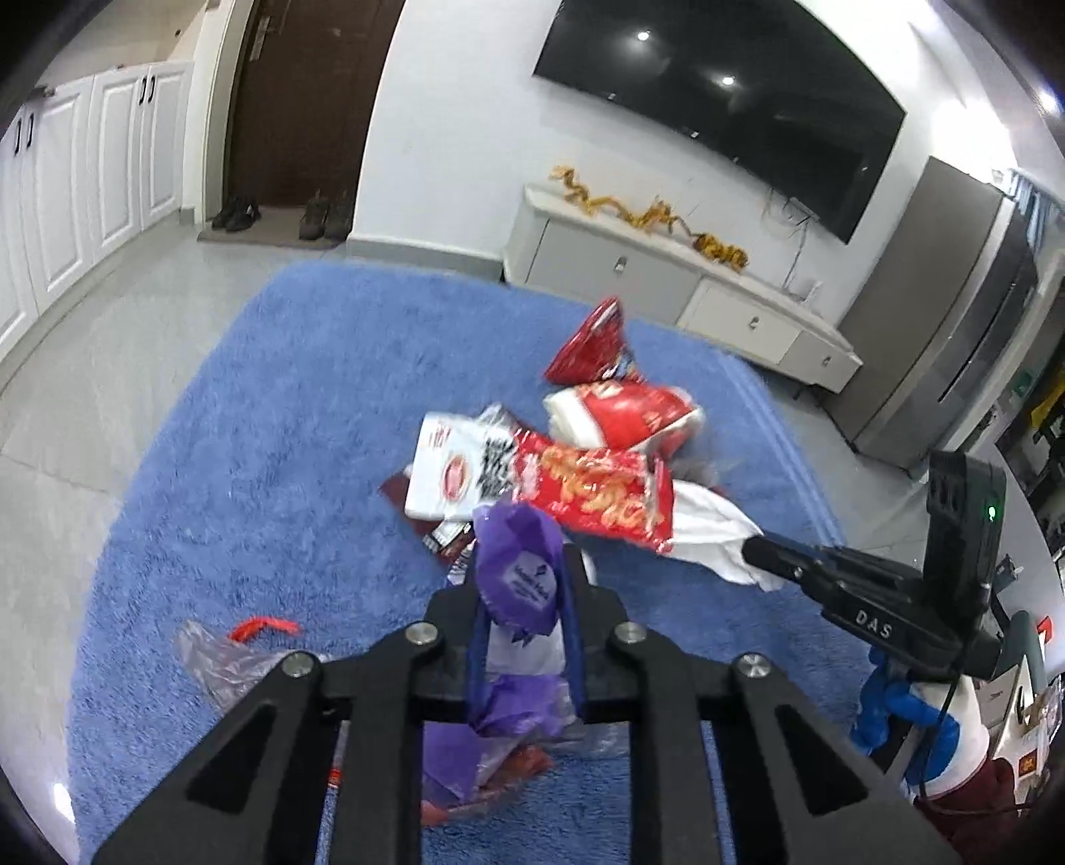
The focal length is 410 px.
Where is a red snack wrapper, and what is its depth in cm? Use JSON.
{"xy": [597, 352], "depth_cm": 30.9}
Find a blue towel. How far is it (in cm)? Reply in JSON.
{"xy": [257, 509], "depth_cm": 18.2}
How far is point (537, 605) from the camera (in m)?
0.10
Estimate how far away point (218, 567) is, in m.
0.15
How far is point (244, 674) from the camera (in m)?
0.12
